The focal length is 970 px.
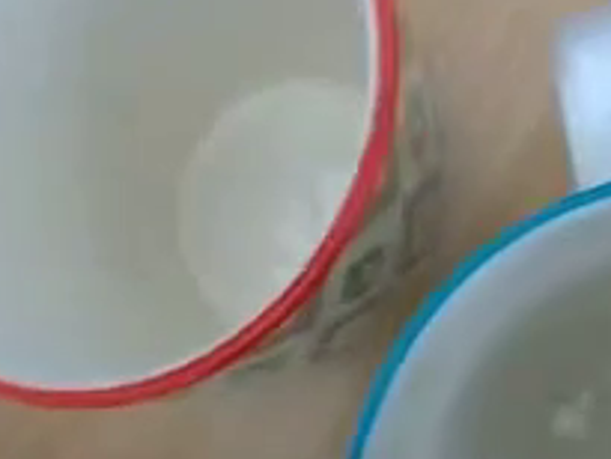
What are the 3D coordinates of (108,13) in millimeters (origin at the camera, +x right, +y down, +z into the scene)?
(-35, -38, 176)

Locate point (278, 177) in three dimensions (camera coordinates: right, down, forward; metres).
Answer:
(-0.006, -0.011, 0.222)

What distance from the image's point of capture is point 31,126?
0.556 ft

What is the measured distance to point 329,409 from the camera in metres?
0.233

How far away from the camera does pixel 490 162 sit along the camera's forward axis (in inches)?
9.07

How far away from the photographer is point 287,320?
0.120 m

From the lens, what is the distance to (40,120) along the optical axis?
172mm

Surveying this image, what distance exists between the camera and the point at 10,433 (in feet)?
0.868

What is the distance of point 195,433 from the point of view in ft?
0.798

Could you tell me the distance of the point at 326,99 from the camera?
0.721 ft

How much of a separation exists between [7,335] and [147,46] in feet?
0.235

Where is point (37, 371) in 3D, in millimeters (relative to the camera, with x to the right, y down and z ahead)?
(-37, 20, 133)

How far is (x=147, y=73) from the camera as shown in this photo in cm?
19.5

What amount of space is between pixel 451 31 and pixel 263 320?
0.460 ft
